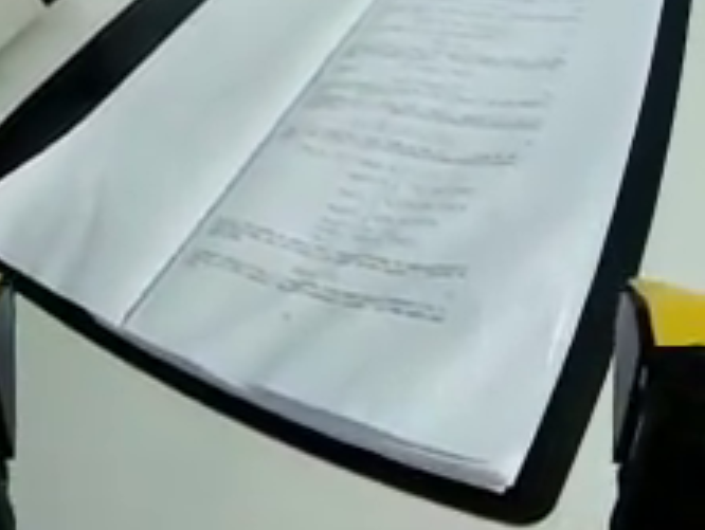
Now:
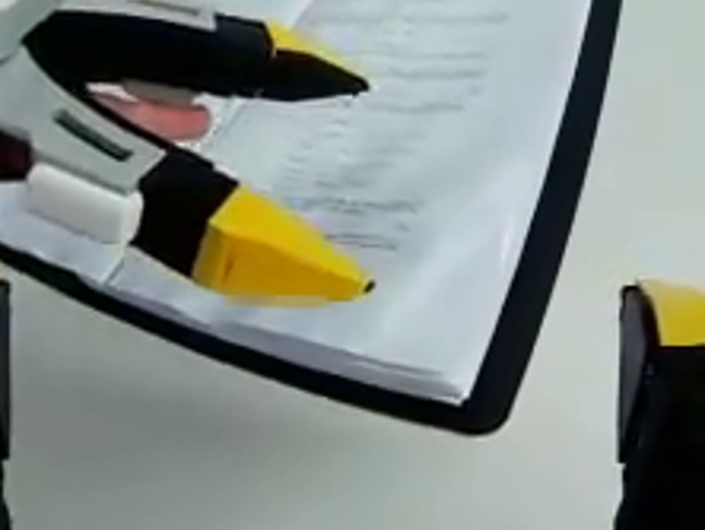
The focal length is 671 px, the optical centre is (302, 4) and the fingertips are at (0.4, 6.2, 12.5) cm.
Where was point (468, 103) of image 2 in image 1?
[520, 158]
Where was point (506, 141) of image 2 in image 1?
[561, 205]
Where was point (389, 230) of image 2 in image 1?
[434, 297]
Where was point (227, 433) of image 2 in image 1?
[252, 499]
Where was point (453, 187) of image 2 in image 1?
[504, 252]
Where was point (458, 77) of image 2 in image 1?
[510, 128]
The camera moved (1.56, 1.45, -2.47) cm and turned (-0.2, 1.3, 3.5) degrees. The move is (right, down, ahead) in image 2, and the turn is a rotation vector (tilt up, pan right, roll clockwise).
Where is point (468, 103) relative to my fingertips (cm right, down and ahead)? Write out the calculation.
Same point in image 1: (520, 158)
Lens distortion: too large to triangulate
Depth ≈ 30.0 cm
Right of the camera ≈ 7.6 cm
Down from the camera ≈ 4.5 cm
From the fingertips = (right, down, depth) - fingertips = (7.6, 4.5, 30.0) - (0.4, 6.2, 12.5) = (7.2, -1.7, 17.5) cm
Would the fingertips close on that exact spot? no
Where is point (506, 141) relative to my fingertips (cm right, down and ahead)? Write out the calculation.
Same point in image 1: (561, 205)
Lens distortion: too large to triangulate
Depth ≈ 26.8 cm
Right of the camera ≈ 8.5 cm
Down from the camera ≈ 5.7 cm
From the fingertips = (right, down, depth) - fingertips = (8.5, 5.7, 26.8) - (0.4, 6.2, 12.5) = (8.1, -0.5, 14.3) cm
Would the fingertips close on that exact spot? no
